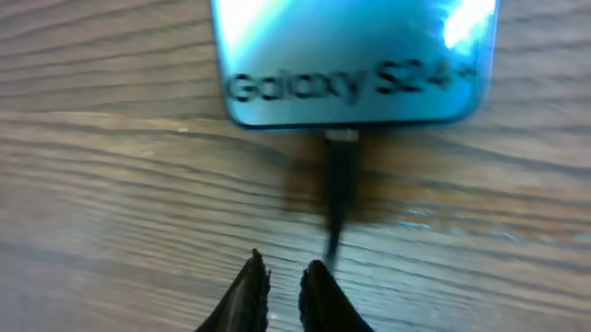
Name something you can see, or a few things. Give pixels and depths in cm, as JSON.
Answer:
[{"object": "phone", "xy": [351, 55], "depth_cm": 8.4}, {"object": "charger", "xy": [341, 175], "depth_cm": 10.3}]

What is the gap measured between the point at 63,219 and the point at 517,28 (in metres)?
0.197

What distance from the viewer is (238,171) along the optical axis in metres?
0.114

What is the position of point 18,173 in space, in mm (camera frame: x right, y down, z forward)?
(-134, 5, 145)

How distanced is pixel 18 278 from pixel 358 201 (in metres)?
0.197

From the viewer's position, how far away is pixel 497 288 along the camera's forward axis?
102mm

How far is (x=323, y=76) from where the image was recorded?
8.8 cm

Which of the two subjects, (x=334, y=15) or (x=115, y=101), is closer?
(x=334, y=15)

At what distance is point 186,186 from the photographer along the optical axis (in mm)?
122

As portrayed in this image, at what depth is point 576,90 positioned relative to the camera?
0.264ft

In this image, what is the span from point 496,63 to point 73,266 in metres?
0.202

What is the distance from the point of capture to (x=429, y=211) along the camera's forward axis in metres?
0.100

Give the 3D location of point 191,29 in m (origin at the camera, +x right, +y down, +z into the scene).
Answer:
(-0.035, -0.047, 0.102)

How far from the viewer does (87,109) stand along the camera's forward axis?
0.404 feet

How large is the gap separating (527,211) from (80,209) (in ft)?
0.593

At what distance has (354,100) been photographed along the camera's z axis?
88mm

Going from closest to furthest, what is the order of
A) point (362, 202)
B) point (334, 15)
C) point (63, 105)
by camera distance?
point (334, 15)
point (362, 202)
point (63, 105)

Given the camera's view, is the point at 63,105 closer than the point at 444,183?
No
